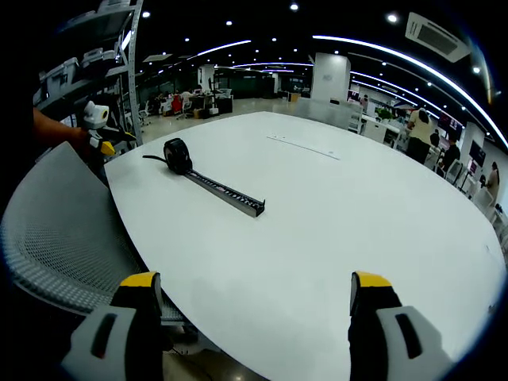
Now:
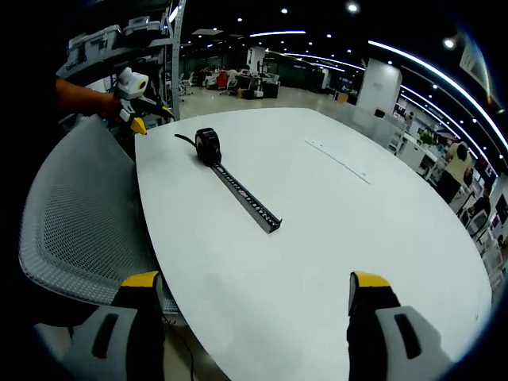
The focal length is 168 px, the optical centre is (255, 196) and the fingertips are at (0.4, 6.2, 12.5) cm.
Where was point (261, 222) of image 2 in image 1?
[245, 209]
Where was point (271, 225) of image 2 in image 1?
[256, 209]
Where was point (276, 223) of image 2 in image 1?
[260, 205]
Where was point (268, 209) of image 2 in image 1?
[249, 196]
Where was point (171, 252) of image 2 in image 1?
[160, 261]
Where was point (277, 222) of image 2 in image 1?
[261, 204]
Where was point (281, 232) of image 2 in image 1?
[267, 214]
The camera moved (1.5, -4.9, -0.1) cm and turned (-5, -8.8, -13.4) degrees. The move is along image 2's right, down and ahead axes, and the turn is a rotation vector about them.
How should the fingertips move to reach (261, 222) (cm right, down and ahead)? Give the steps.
In image 1: (245, 209)
Lens distortion: small
Without the rotation = (245, 209) rotated by (5, 8.8, 13.4) degrees = (270, 195)
Disparity in y = 195 - 222 = -27 px
Pixels from centre = 195 - 196 = -1 px
Depth = (focal length · move down - pixels from centre · move ahead) / disparity = (168 · (-4.9) - (-1) · (-0.1)) / (-27) = (-823.2 - 0.1) / (-27) = -823.3 / (-27) = 30.5 cm
Right of the camera = (x - centre x) · depth / focal length = (261 - 255) · 30.5 / 168 = 1.1 cm
Down from the camera = (y - centre y) · depth / focal length = (222 - 196) · 30.5 / 168 = 4.7 cm
Offset = (right, down, depth) - fingertips = (1.1, 4.7, 30.5) - (0.4, 6.2, 12.5) = (0.7, -1.5, 18.0) cm
Between the fingers? no
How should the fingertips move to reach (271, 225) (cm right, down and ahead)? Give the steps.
In image 1: (256, 209)
Lens distortion: small
Without the rotation = (256, 209) rotated by (5, 8.8, 13.4) degrees = (280, 197)
Disparity in y = 197 - 225 = -28 px
Pixels from centre = 197 - 196 = 1 px
Depth = (focal length · move down - pixels from centre · move ahead) / disparity = (168 · (-4.9) - 1 · (-0.1)) / (-28) = (-823.2 - (-0.1)) / (-28) = -823.1 / (-28) = 29.4 cm
Right of the camera = (x - centre x) · depth / focal length = (271 - 255) · 29.4 / 168 = 2.8 cm
Down from the camera = (y - centre y) · depth / focal length = (225 - 196) · 29.4 / 168 = 5.1 cm
Offset = (right, down, depth) - fingertips = (2.8, 5.1, 29.4) - (0.4, 6.2, 12.5) = (2.4, -1.1, 16.9) cm
Between the fingers? no
